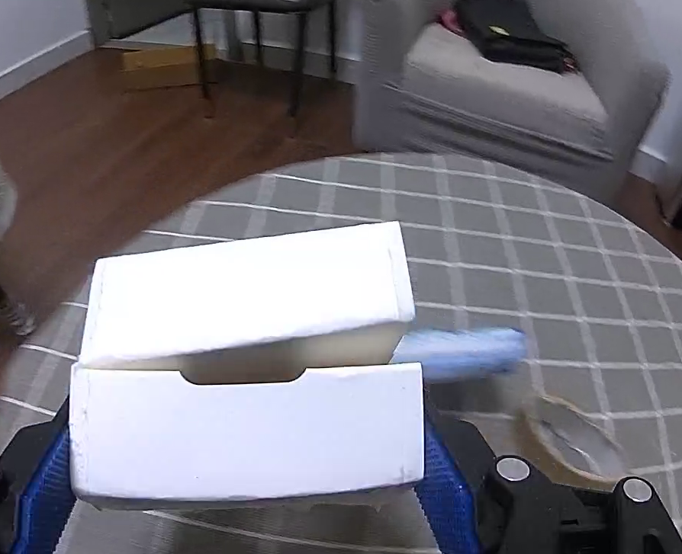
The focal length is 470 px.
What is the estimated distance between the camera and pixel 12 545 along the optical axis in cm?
5.5

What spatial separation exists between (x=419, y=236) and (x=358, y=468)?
213mm

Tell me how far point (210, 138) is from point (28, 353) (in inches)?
48.42

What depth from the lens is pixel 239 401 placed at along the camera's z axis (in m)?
0.092

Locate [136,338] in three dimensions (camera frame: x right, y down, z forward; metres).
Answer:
(-0.043, 0.014, 0.092)

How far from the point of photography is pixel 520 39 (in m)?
0.986

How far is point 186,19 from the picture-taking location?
221.4cm

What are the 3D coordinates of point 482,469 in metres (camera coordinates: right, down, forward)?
(0.030, 0.038, 0.086)

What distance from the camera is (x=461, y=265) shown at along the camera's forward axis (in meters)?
0.275

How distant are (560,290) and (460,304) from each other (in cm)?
7.3

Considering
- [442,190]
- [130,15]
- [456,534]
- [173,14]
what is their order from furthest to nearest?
[173,14], [130,15], [442,190], [456,534]

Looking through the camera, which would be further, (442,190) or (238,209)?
(442,190)

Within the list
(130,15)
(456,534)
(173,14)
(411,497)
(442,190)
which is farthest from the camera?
(173,14)

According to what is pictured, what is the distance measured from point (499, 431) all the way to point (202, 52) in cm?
139.8

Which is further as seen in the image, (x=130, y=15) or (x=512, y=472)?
(x=130, y=15)

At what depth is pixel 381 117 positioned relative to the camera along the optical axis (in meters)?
1.040

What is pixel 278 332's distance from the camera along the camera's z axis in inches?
3.74

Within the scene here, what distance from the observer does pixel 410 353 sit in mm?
167

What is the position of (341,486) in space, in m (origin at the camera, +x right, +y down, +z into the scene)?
(0.002, 0.043, 0.090)

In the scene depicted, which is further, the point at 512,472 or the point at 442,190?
the point at 442,190

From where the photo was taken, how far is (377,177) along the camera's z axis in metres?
0.328

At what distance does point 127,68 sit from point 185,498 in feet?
5.974

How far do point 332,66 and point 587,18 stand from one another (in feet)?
3.016
